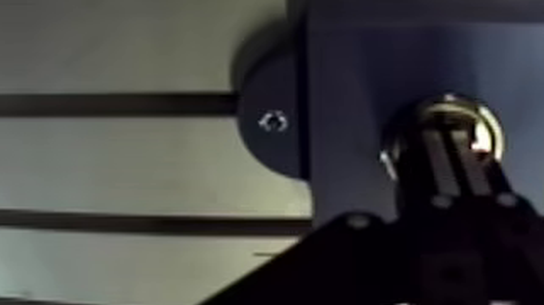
Which is nearer to the camera, would you say: pixel 387,119 or pixel 2,87? Reply in plain English.
Answer: Between pixel 387,119 and pixel 2,87, the lens is nearest to pixel 387,119.
What's the depth to pixel 58,249? Reply in plain English.
Answer: In camera coordinates, pixel 58,249 has a depth of 24.6 cm.
Tell me how far into the scene pixel 121,280 sits, measured from the camera. Reply in plain English.
Answer: The depth of pixel 121,280 is 25.1 cm.
pixel 155,292 vs pixel 326,21, which is further away
Reply in plain English.
Answer: Of pixel 155,292 and pixel 326,21, the one farther from the camera is pixel 155,292.
What's the length of the vector from pixel 58,249 to pixel 383,11? Reply in plain English.
Answer: Pixel 58,249 and pixel 383,11 are 15.8 cm apart.
